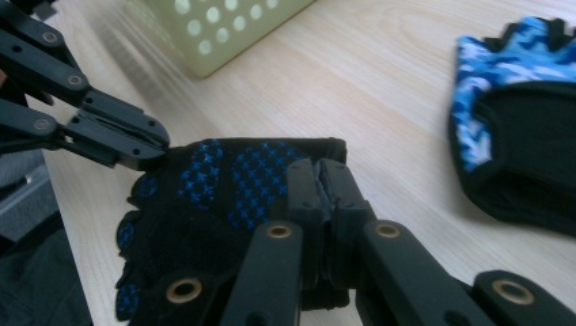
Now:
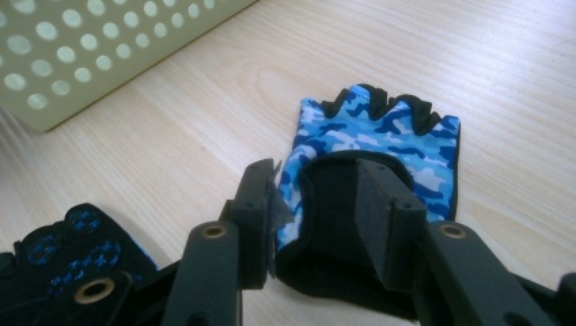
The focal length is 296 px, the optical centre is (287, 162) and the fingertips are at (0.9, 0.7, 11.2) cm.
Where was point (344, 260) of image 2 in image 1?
[548, 182]
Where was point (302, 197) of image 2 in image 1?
[484, 124]
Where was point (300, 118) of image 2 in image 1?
[460, 55]
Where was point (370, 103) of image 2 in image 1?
[547, 35]
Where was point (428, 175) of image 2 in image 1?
out of view
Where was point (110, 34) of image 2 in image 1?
out of view
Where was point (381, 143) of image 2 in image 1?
[565, 74]
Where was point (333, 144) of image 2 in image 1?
[507, 76]
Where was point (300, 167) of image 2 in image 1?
[474, 98]
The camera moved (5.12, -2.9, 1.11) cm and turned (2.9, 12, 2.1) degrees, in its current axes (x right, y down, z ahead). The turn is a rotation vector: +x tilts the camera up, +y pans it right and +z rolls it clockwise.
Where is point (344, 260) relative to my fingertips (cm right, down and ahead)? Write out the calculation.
Same point in image 1: (548, 182)
Lens distortion: small
With the camera's turn undone = (548, 182) rotated by (-2.9, -12, -2.1) degrees = (455, 186)
Shift in x = 455 - 344 = 111 px
Pixels from centre = 455 - 287 = 168 px
Depth = (focal length * move right - pixels from centre * move ahead) / shift = (296 * 5.12 - 168 * 1.11) / 111 = (1515.52 - 186.48) / 111 = 1329.04 / 111 = 12.0 cm
Right of the camera = (x - centre x) * depth / focal length = (344 - 287) * 12.0 / 296 = 2.3 cm
Down from the camera = (y - centre y) * depth / focal length = (260 - 162) * 12.0 / 296 = 4.0 cm
From the fingertips = (right, down, depth) - fingertips = (2.3, 4.0, 12.0) - (0.9, 0.7, 11.2) = (1.4, 3.3, 0.8) cm
Between the fingers? no
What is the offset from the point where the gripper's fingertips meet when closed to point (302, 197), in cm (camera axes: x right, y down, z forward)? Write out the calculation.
Same point in image 1: (484, 124)
Lens distortion: small
With the camera's turn undone = (484, 124) rotated by (-2.9, -12, -2.1) degrees = (403, 137)
Shift in x = 403 - 302 = 101 px
Pixels from centre = 403 - 287 = 116 px
Depth = (focal length * move right - pixels from centre * move ahead) / shift = (296 * 5.12 - 116 * 1.11) / 101 = (1515.52 - 128.76) / 101 = 1386.76 / 101 = 13.7 cm
Right of the camera = (x - centre x) * depth / focal length = (302 - 287) * 13.7 / 296 = 0.7 cm
Down from the camera = (y - centre y) * depth / focal length = (197 - 162) * 13.7 / 296 = 1.6 cm
From the fingertips = (right, down, depth) - fingertips = (0.7, 1.6, 13.7) - (0.9, 0.7, 11.2) = (-0.2, 0.9, 2.5) cm
Between the fingers? no
